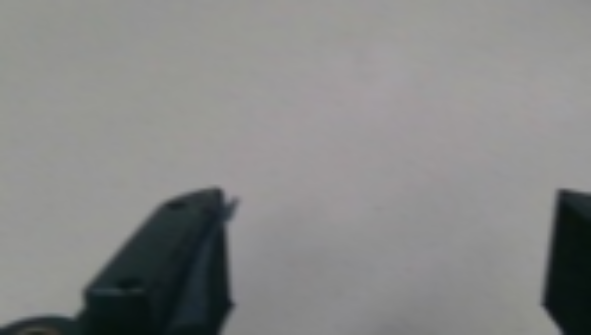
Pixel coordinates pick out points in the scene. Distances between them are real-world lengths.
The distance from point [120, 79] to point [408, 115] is 13 cm.
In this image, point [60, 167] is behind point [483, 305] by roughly 6 cm.
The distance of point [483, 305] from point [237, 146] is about 11 cm.
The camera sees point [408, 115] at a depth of 22 cm.
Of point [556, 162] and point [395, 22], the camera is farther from point [395, 22].
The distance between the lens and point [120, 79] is 25 cm.
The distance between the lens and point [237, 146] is 22 cm.
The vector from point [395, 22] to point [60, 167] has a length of 15 cm.
